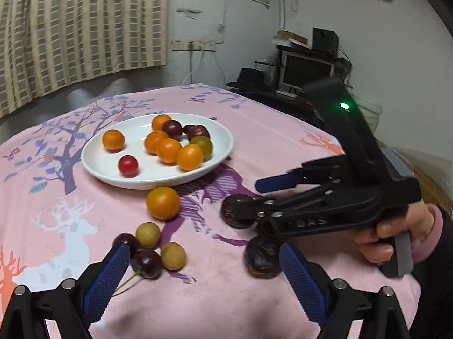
Q: Is the horizontal gap from the white oval plate at (99, 162) to the left edge bigger than half the image width?
A: no
Q: Nudging the white oval plate at (99, 162) so it sits nearer the image's vertical centre line means moving it which way, left or right?
A: right
